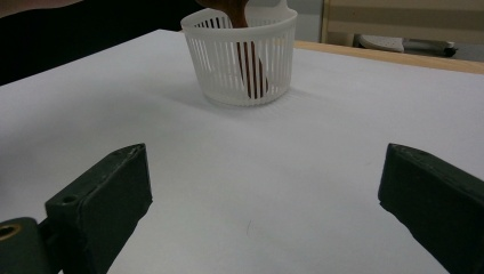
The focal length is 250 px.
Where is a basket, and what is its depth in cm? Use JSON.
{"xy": [241, 56], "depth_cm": 26.5}
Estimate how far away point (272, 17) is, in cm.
30.2
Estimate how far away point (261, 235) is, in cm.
17.4
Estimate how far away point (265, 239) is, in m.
0.172
